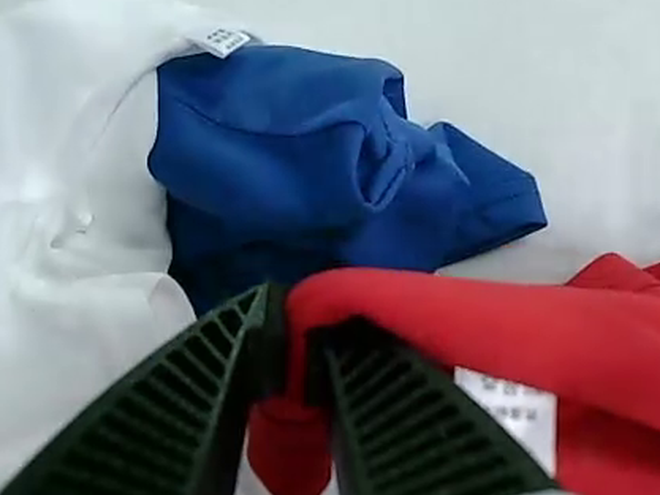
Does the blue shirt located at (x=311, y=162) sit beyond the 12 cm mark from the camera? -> Yes.
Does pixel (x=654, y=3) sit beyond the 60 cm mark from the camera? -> No.
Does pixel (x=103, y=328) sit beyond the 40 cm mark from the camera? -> No.
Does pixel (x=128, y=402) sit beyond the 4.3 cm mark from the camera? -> Yes.
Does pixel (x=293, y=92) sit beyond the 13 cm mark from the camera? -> Yes.
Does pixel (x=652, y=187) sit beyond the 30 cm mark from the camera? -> No.
